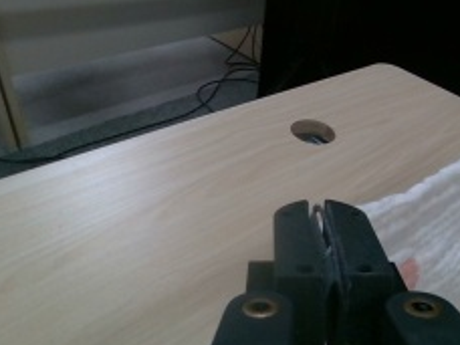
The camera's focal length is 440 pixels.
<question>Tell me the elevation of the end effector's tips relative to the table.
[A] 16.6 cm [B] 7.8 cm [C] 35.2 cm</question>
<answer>A</answer>
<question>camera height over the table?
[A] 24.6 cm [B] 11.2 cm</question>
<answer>A</answer>
